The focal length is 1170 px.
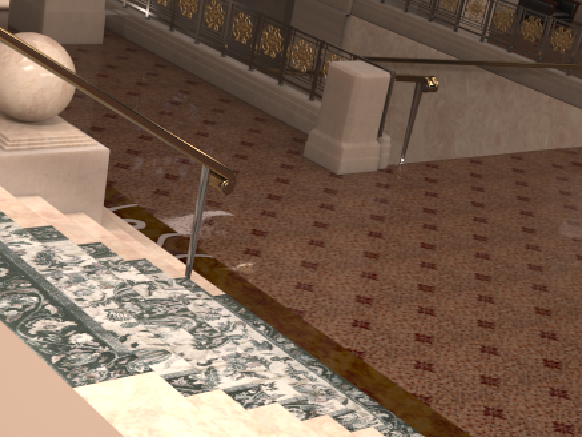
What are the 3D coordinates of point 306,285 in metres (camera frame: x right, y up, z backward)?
(0.10, -0.43, -7.45)

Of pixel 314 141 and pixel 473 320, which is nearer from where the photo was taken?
pixel 473 320

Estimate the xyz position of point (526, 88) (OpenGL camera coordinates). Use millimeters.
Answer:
(2706, 1464, -13946)

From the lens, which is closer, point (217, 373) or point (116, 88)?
point (217, 373)

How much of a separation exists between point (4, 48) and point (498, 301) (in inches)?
139

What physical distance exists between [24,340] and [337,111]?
19.2ft

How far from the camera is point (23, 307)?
14.2ft

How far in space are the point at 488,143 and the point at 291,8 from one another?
1130 centimetres

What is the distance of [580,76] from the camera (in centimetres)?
1503

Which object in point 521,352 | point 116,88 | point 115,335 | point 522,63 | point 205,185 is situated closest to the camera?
point 115,335

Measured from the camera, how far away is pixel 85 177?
21.8 ft

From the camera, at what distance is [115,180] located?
8581 mm

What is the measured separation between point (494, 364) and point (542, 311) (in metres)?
1.03

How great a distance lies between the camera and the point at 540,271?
27.8 ft

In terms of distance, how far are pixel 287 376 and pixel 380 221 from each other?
3.63 m

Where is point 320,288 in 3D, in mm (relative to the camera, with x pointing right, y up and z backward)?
(185, -446, -7449)

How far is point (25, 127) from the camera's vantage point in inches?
260

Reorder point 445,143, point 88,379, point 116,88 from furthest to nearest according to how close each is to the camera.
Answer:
point 445,143 > point 116,88 > point 88,379

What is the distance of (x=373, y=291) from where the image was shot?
757cm

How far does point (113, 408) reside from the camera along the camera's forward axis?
12.4 ft

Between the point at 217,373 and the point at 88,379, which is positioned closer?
the point at 88,379

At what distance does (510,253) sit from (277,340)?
2.93 m

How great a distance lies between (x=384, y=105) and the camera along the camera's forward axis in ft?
32.6
